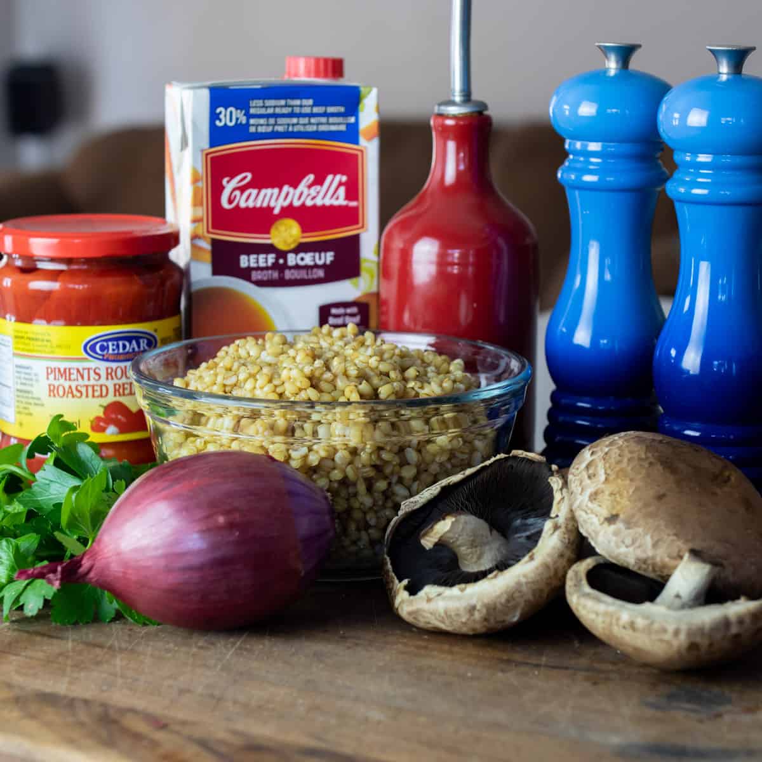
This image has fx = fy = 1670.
The mushroom cap at (498, 584) — depth?
~65.2 centimetres.
Verify: the blue pepper grinder at (605, 256) has smaller depth from the camera than the portobello mushroom at (482, 546).
Nope.
Distance from the mushroom cap at (498, 584) to the campbell's beef broth carton at (275, 199)?
~32.9 centimetres.
Which of the two, the clear glass bowl or the campbell's beef broth carton, is further from the camera?
The campbell's beef broth carton.
Depth estimate for the red onion, please.
~65.5 centimetres.
How far is the spot at pixel (722, 368) from me, looking through this camera?
~73.5 centimetres.
